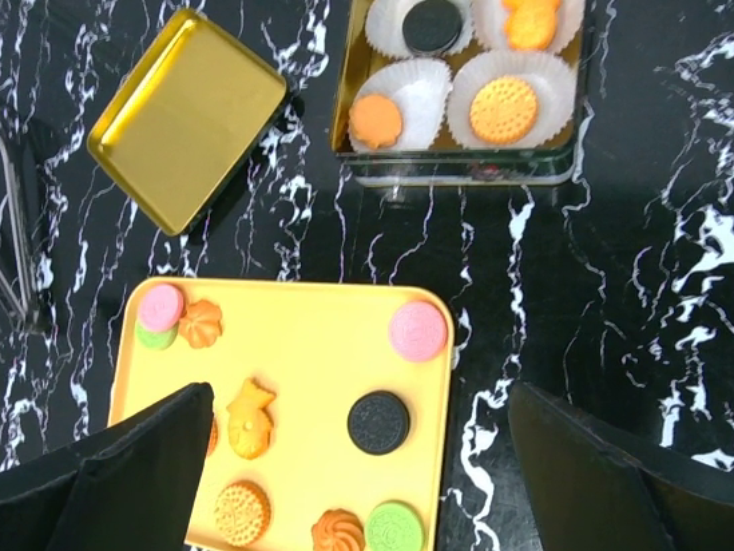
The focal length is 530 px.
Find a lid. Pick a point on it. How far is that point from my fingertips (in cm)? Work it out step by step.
Where the fingertips would meet: pixel (358, 395), depth ≈ 14.9 cm
Lid: pixel (186, 121), depth ≈ 50.2 cm
Ahead = object depth - fingertip depth = 50.2 - 14.9 = 35.3 cm
Right of the fingertips ≈ -17.1 cm
Down from the fingertips ≈ -21.8 cm
Straight-line distance = √(ahead² + right² + down²) = √(35.3² + (-17.1)² + (-21.8)²) = 44.9 cm
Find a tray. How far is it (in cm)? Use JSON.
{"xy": [306, 361], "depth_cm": 42.1}
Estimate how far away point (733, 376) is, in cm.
31.8
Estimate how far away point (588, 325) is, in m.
0.352
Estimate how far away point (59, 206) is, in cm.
55.5
